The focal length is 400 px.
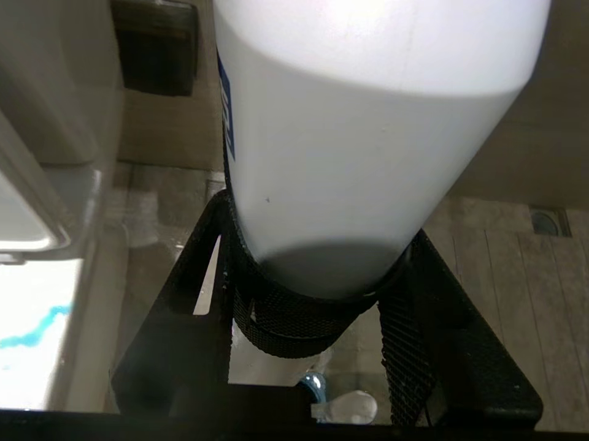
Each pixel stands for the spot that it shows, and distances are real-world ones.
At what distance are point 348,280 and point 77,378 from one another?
13.54 inches

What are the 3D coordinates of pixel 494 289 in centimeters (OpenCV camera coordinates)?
(42.9, 14.8, 87.4)

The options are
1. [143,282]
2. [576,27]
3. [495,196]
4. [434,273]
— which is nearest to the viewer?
[434,273]

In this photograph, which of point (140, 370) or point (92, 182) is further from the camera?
point (92, 182)

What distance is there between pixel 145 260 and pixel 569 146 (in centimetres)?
82.7

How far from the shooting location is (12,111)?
24.7 centimetres

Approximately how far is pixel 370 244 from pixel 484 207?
3.219 ft

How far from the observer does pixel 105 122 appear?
0.375 meters

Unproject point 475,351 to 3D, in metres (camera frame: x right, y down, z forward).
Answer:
(0.034, 0.025, 0.076)

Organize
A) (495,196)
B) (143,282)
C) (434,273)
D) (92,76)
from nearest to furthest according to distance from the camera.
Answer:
(434,273), (92,76), (143,282), (495,196)

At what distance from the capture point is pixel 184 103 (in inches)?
25.54

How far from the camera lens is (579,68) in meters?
0.579

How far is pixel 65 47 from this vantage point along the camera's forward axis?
0.277 meters

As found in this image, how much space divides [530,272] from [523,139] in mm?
335

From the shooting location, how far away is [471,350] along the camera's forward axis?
77 millimetres

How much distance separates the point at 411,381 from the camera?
0.082m

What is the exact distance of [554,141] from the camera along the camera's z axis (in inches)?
29.12

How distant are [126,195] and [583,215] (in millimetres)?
1076

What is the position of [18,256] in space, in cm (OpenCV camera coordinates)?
(-23.0, 3.0, 31.2)

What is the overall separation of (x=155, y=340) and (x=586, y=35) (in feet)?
2.165

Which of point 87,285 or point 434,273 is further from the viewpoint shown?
point 87,285

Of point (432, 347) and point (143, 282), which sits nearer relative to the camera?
point (432, 347)

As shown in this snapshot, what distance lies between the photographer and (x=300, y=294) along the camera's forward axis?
0.089m
